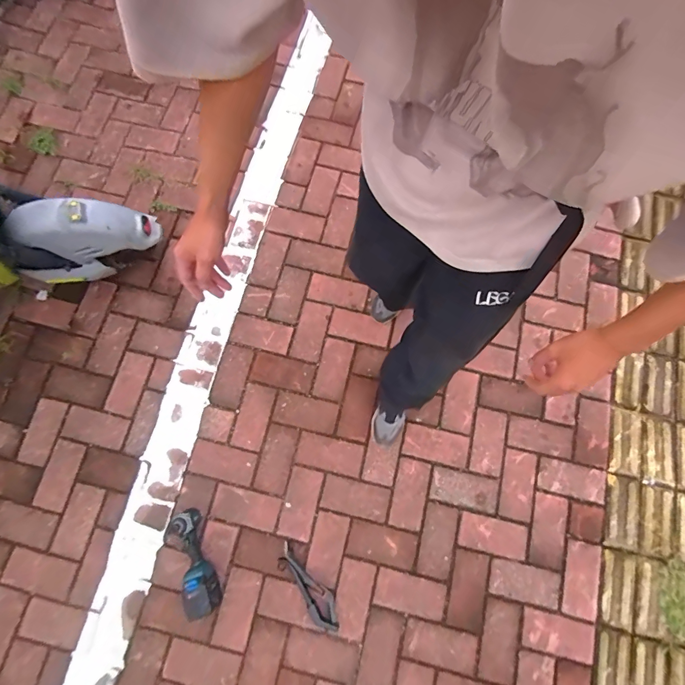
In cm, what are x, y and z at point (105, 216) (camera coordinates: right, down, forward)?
(-71.6, -38.0, 115.0)

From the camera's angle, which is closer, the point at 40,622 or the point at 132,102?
the point at 40,622

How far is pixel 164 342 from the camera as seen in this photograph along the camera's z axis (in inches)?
56.34

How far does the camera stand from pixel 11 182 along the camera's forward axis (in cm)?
159.4

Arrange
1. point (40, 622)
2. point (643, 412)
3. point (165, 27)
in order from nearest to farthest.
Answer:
point (165, 27) → point (40, 622) → point (643, 412)

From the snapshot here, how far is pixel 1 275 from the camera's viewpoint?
1.158 metres

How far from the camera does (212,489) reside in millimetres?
1306

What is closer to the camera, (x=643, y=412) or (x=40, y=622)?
(x=40, y=622)

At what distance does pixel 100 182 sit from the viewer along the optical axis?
5.216 feet

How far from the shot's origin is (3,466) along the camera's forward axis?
4.385 feet

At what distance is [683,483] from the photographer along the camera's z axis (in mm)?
1324

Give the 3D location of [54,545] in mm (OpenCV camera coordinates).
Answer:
(-966, 681, 1276)

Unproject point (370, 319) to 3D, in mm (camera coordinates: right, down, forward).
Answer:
(106, -88, 1449)

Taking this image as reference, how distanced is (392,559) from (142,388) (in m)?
1.045

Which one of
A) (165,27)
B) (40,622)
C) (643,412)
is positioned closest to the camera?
(165,27)

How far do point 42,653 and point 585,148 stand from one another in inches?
71.83

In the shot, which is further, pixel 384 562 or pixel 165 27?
pixel 384 562

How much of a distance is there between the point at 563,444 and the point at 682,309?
3.624 ft

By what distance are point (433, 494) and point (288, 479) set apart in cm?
49.6

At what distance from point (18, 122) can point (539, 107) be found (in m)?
2.276

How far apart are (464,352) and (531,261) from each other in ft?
0.784

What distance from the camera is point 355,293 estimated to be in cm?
146.8

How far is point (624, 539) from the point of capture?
50.01 inches
